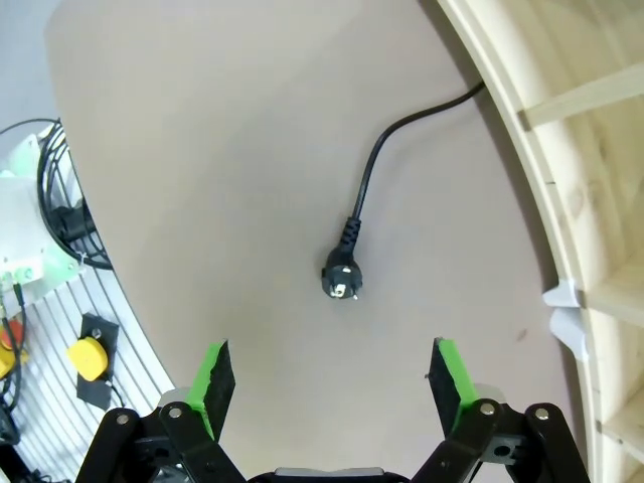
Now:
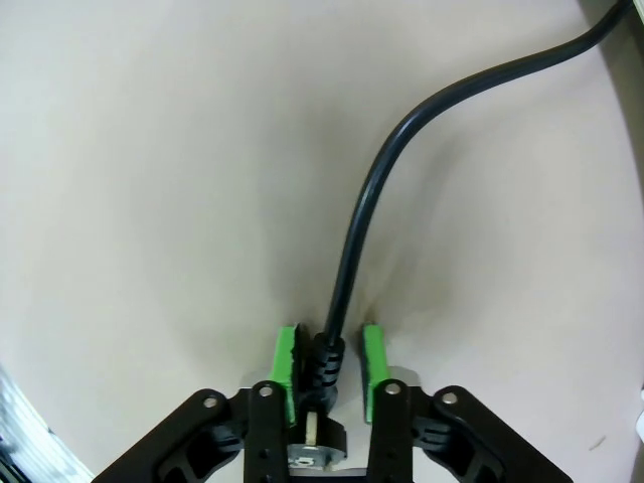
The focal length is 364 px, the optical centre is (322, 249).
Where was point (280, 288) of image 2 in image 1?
[330, 202]
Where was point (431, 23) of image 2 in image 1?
[395, 96]
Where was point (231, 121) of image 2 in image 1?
[314, 129]
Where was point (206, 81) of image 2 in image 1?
[304, 111]
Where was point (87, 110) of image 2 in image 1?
[240, 114]
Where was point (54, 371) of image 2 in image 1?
[171, 265]
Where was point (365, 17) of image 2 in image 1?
[369, 93]
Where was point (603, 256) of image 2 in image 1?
[483, 197]
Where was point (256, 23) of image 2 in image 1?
[326, 91]
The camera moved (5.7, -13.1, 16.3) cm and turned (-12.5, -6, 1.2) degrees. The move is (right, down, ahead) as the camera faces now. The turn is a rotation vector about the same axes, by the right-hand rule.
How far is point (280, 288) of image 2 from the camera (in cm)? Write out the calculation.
Same point in image 1: (330, 202)
Lens distortion: small
With the camera's turn undone = (330, 202) rotated by (12.5, 6, -1.2) degrees = (368, 116)
Shift in y = 116 - 288 = -172 px
Pixels from centre = 116 - 249 = -133 px
Depth = (focal length * move down - pixels from centre * move ahead) / shift = (364 * (-13.1) - (-133) * 16.3) / (-172) = (-4768.4 - (-2167.9)) / (-172) = -2600.5 / (-172) = 15.1 cm
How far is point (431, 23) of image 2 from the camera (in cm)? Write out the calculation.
Same point in image 1: (395, 96)
Lens distortion: too large to triangulate
Depth by eye: about 11.7 cm
